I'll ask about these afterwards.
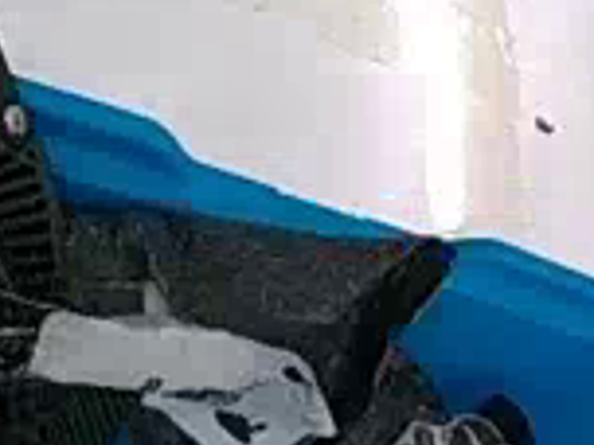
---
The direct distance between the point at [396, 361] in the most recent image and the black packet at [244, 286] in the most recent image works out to 6.1 centimetres.
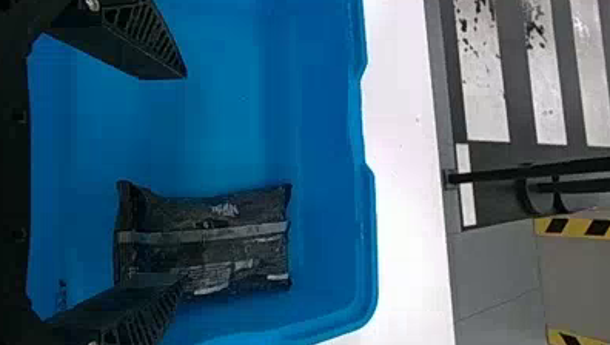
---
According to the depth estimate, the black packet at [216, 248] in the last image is 22.7 centimetres from the camera.
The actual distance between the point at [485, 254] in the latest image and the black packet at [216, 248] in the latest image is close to 177.1 centimetres.
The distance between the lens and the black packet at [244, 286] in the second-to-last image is 20.1 centimetres.
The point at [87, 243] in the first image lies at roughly 19.2 centimetres from the camera.
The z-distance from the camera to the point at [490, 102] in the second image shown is 182.6 centimetres.
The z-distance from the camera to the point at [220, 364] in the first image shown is 19.8 centimetres.
